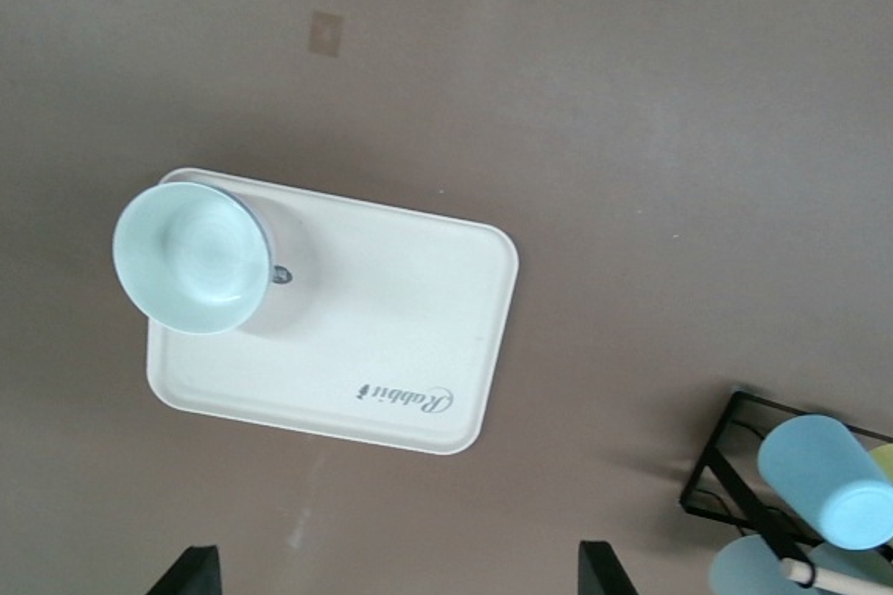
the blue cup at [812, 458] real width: 64 millimeters
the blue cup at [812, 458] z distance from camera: 447 millimeters
